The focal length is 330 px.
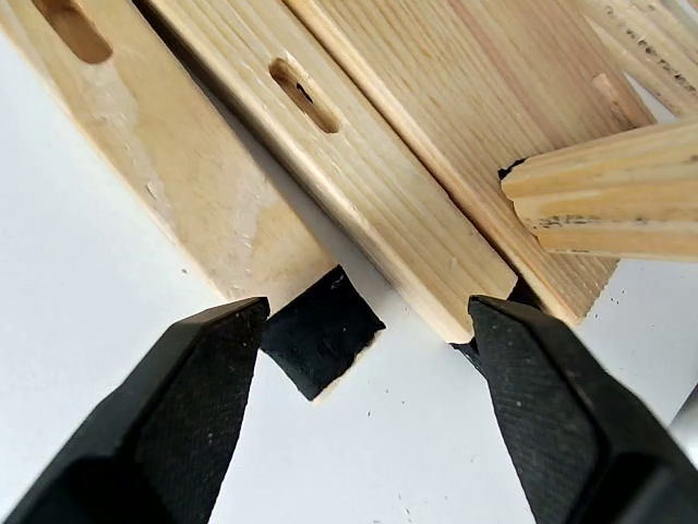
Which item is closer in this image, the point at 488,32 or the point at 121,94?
the point at 121,94

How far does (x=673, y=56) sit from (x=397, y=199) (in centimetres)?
21.9

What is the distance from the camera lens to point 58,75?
0.093m

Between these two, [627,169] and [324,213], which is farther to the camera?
[324,213]

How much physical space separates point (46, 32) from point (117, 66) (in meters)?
0.021

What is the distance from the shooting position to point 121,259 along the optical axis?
0.109 metres

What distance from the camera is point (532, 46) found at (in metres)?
0.155

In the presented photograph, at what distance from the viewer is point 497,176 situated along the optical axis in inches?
5.36

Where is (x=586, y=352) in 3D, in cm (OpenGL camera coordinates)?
(4.2, -1.3, -6.1)

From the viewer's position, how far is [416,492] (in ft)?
0.430

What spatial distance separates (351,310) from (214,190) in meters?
0.057

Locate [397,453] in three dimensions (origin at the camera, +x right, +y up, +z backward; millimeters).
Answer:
(15, -67, -131)

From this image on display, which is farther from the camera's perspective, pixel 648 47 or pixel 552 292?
pixel 648 47

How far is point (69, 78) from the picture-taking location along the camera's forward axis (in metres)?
0.094

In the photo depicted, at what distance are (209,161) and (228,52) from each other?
0.037 metres

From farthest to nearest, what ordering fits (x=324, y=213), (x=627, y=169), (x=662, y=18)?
(x=662, y=18), (x=324, y=213), (x=627, y=169)

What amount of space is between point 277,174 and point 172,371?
93 mm

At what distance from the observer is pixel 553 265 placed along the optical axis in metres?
0.138

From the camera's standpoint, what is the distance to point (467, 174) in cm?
13.0

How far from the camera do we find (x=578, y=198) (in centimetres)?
10.9

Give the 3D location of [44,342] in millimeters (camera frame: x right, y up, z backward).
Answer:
(-94, -17, -98)

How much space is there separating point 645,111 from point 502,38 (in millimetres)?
103

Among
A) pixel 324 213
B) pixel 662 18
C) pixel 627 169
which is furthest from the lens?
pixel 662 18
